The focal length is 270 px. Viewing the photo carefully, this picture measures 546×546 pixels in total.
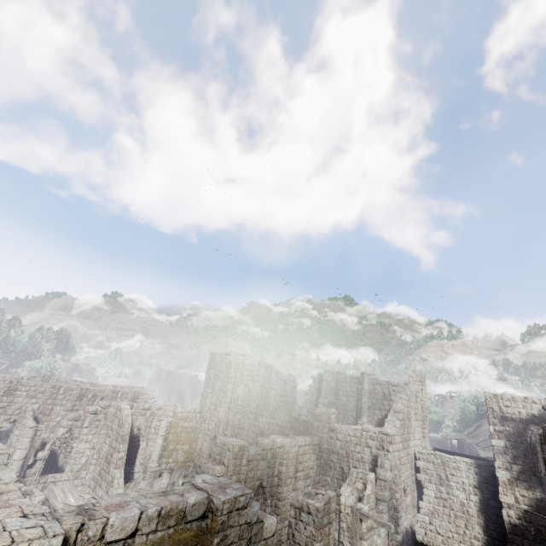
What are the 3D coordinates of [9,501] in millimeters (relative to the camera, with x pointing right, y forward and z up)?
(-5050, 5238, -4379)

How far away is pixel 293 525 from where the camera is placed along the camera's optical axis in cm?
1051

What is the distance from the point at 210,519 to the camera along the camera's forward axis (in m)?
6.80

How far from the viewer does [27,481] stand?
59.2 ft

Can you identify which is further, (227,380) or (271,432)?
(227,380)

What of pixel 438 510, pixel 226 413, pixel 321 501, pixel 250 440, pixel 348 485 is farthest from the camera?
pixel 226 413

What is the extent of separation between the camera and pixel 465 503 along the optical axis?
18.9 m

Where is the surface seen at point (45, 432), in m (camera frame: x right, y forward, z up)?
(-18.32, 22.00, -12.82)

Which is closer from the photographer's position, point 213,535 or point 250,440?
point 213,535

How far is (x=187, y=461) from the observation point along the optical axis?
26969mm

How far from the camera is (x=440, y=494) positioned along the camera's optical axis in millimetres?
19844

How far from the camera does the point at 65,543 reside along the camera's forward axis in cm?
474

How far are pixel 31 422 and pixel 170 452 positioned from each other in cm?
1210

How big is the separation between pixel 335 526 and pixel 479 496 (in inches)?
396

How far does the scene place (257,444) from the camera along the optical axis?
16.1 meters

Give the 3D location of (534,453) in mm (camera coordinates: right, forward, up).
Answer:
(16403, 17125, -11319)

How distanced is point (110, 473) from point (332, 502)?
55.5 feet

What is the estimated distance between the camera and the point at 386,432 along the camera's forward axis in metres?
18.5

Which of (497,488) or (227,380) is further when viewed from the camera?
(227,380)

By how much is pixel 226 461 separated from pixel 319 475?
32.7 ft

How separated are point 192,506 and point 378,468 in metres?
15.6

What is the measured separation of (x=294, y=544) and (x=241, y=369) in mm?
18439

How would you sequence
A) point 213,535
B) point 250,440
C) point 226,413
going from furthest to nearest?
point 226,413, point 250,440, point 213,535
